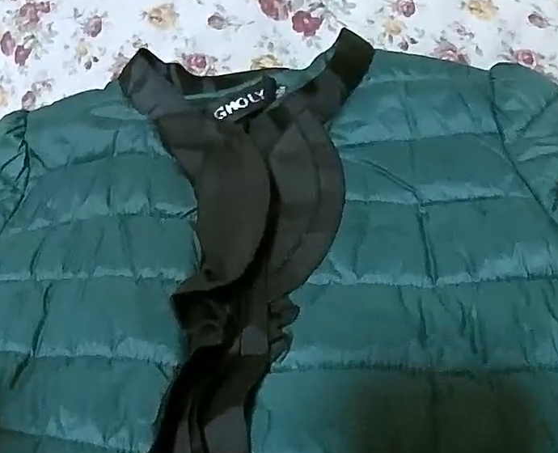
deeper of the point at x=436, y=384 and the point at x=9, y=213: the point at x=9, y=213
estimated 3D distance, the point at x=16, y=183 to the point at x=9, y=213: 2.6 centimetres
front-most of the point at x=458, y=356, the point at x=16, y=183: the point at x=458, y=356
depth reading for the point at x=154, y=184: 30.7 centimetres
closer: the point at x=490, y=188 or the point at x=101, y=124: the point at x=490, y=188
